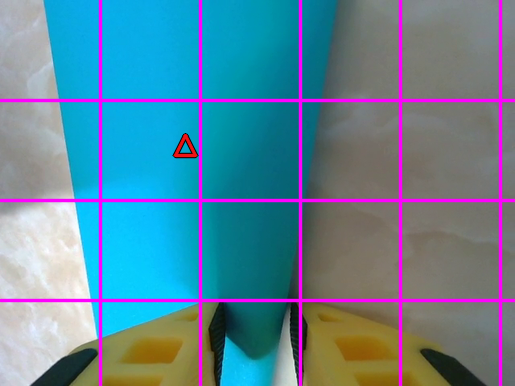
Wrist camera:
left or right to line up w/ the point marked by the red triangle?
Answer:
left
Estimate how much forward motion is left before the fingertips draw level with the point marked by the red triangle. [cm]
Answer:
1.6cm
